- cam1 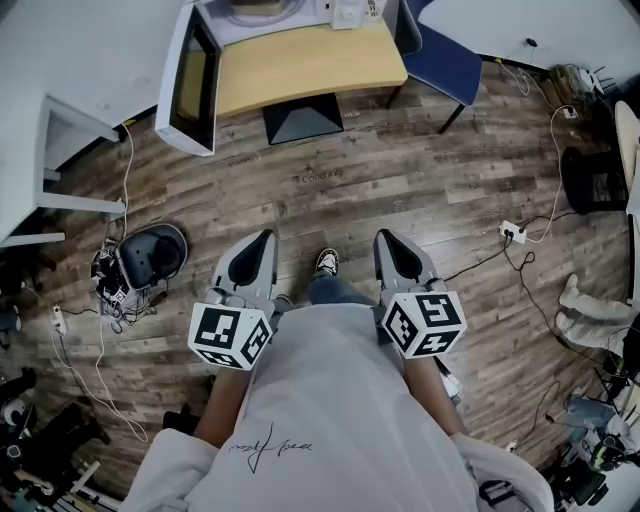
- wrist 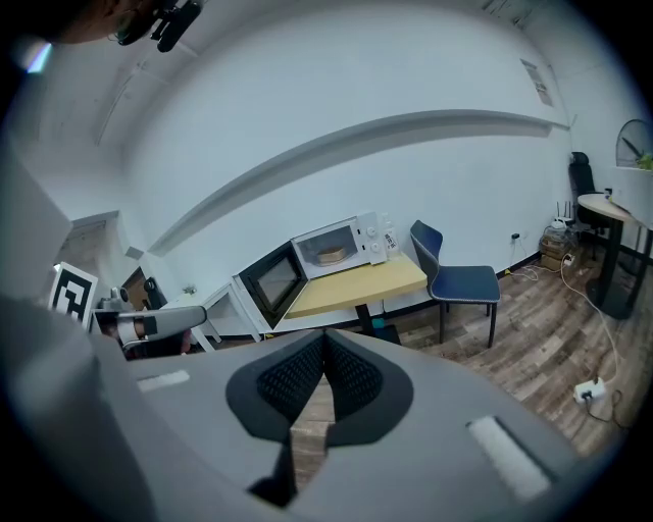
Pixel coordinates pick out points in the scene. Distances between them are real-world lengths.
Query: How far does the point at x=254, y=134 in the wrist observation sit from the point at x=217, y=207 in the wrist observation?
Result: 72.5 centimeters
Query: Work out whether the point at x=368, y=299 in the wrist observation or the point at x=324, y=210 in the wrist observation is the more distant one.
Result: the point at x=324, y=210 in the wrist observation
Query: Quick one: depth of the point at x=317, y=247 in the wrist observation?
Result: 101.1 centimeters
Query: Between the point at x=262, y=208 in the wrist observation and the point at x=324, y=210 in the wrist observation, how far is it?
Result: 49.9 centimeters
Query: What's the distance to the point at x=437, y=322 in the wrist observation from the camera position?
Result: 109.4 centimeters
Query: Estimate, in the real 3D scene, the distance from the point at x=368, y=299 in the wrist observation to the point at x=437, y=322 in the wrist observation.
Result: 103.2 centimeters
